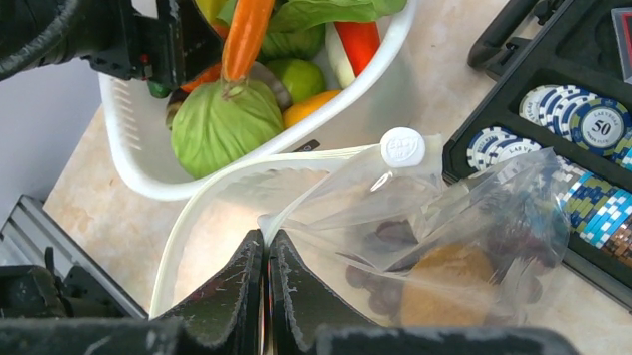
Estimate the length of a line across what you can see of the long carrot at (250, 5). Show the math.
Actual size ≈ 2.6 cm
Edges: (237, 3), (271, 10)
Apparent size = √((271 - 237)² + (10 - 3)²) = 35 px
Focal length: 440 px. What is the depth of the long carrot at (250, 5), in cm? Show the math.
Depth = focal length · actual size / apparent size = 440 · 2.6 / 35 = 32.7 cm
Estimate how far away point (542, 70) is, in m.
0.323
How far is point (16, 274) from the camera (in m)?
0.426
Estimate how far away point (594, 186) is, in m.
0.271
